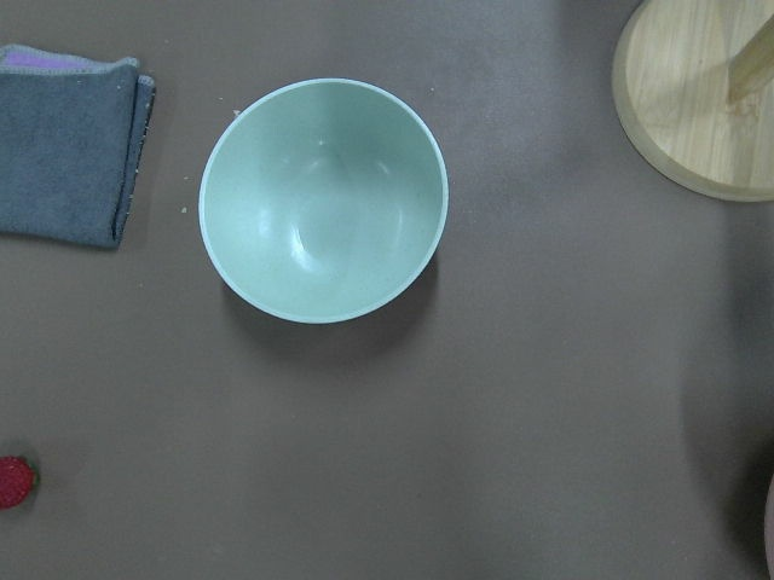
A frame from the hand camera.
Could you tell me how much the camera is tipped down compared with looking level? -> approximately 80 deg
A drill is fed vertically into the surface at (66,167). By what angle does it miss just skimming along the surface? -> approximately 87 deg
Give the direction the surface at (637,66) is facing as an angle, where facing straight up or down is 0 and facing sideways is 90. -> approximately 3 deg
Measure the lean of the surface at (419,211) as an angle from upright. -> approximately 29 deg
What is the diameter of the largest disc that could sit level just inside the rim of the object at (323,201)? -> approximately 126 mm
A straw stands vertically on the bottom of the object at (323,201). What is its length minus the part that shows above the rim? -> approximately 51 mm
